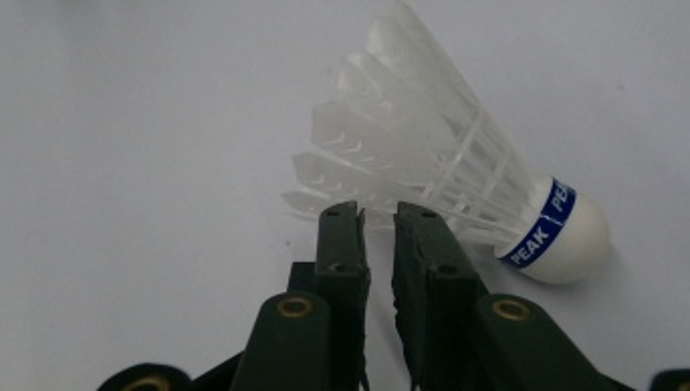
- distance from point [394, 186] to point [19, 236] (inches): 5.6
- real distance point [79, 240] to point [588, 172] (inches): 6.9
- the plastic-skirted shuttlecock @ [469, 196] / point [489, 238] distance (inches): 0.5
